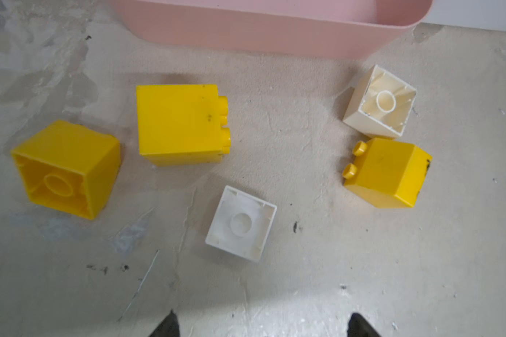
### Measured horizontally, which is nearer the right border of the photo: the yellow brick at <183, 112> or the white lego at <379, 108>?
The white lego

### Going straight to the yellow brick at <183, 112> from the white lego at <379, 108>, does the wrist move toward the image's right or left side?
Left

